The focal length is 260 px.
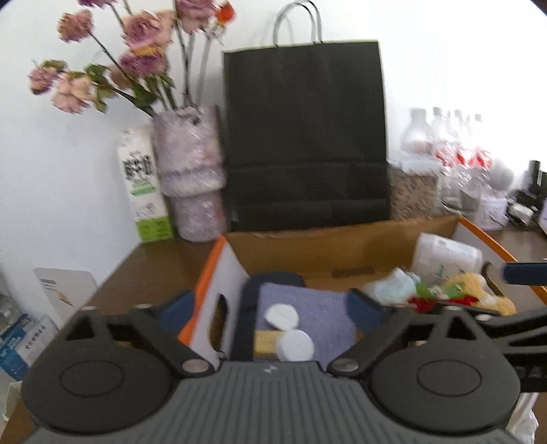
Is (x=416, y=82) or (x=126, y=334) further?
(x=416, y=82)

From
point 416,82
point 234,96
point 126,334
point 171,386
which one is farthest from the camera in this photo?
point 416,82

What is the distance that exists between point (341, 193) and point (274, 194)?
11.1 cm

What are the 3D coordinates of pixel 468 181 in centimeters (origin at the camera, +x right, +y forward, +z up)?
(41.5, 41.1, 10.0)

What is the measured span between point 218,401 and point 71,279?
99.4cm

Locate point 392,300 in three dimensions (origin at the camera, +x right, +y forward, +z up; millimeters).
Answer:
(108, 203, -64)

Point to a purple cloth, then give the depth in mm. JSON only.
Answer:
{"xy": [308, 307], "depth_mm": 234}

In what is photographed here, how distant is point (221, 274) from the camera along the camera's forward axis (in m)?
0.262

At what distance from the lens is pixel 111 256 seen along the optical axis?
64.5 cm

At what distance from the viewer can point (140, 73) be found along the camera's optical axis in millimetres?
273

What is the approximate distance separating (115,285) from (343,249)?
35.3 centimetres

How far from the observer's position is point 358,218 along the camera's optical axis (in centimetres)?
41.3

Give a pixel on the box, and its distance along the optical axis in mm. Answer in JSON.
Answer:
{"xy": [308, 246], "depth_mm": 311}

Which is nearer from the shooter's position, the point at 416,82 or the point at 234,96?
the point at 234,96

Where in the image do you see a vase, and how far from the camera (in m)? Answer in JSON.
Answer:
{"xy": [191, 178], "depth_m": 0.402}

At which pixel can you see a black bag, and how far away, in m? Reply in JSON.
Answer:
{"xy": [304, 137], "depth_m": 0.377}

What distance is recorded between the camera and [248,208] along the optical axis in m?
0.430

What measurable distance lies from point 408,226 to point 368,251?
0.205ft

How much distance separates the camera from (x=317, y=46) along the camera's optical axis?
0.318 m

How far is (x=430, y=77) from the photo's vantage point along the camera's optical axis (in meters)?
0.388

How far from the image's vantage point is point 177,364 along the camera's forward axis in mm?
58
